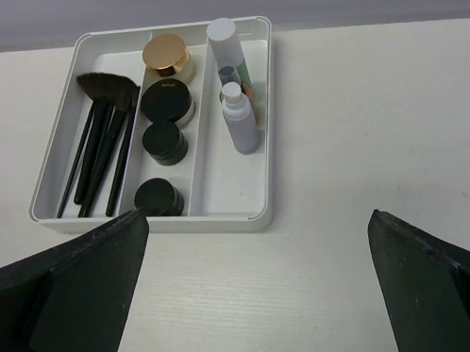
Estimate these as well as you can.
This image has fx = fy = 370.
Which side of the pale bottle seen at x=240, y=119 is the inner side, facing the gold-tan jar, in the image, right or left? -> left
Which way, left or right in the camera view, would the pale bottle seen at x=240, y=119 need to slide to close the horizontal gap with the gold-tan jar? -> left
